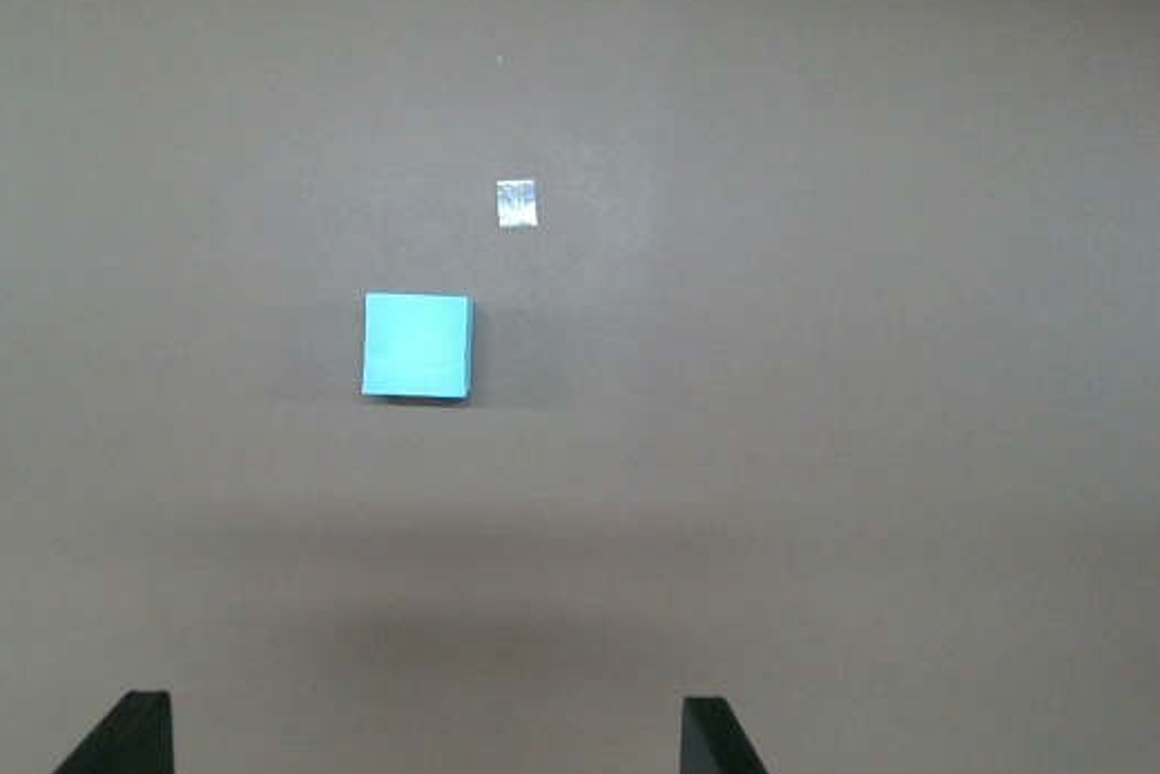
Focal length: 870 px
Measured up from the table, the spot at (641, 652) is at 0 centimeters.
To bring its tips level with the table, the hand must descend 41 centimeters.
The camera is 57 centimeters above the table.
